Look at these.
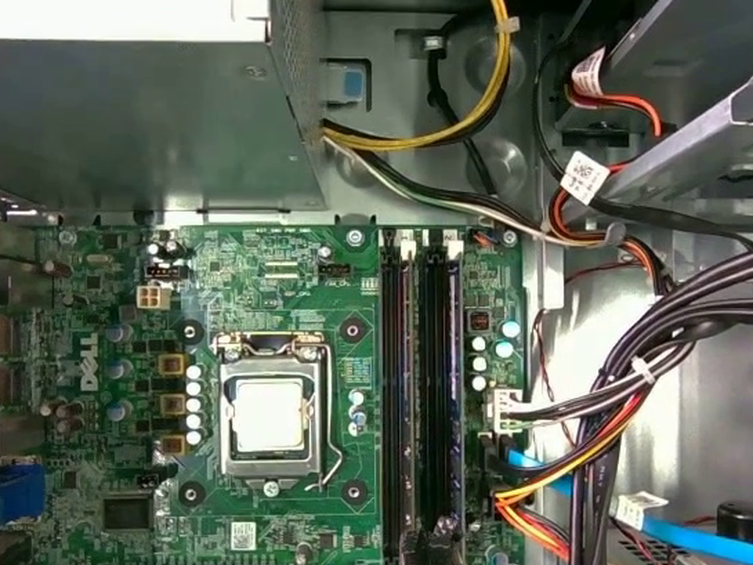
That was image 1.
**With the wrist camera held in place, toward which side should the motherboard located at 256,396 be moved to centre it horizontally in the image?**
Right.

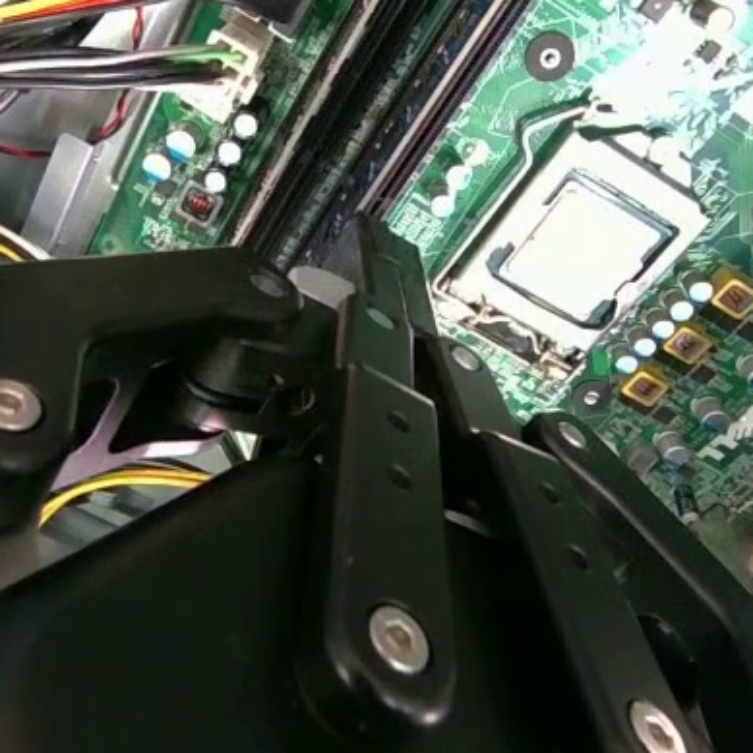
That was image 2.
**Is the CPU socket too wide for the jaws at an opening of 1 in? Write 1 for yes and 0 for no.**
1

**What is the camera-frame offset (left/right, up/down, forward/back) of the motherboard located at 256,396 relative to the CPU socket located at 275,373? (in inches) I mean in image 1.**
Left: 0.3 in, down: 0.4 in and back: 0.1 in.

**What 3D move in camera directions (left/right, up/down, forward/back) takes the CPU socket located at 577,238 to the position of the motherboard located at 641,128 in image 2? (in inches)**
Right: 0.5 in, up: 1.1 in and back: 0.5 in.

